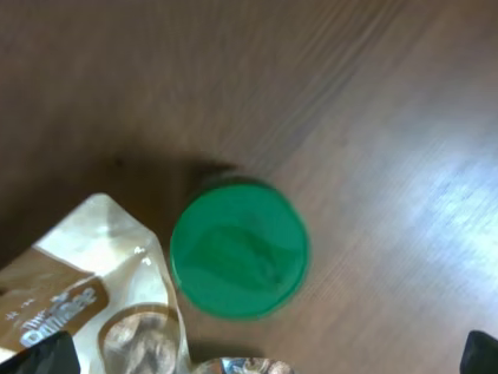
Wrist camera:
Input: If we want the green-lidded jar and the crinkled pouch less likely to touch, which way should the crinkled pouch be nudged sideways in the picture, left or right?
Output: left
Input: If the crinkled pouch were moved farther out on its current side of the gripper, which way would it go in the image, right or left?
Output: left
